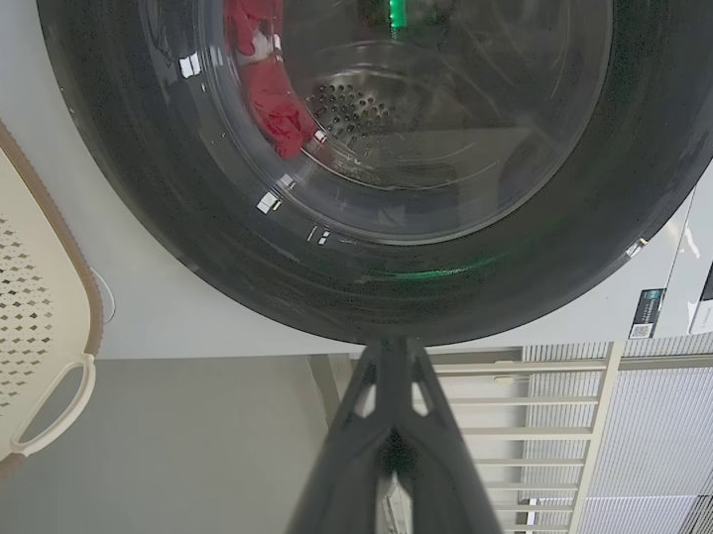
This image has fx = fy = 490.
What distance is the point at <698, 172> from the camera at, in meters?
0.338m.
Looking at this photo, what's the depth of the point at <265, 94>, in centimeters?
I'd say 45.8cm.
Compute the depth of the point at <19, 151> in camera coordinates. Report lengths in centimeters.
43.9cm or so.
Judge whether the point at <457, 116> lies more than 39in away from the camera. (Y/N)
N.
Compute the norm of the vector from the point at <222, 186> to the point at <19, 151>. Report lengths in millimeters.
approx 180mm
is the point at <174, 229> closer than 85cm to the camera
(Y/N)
Y.
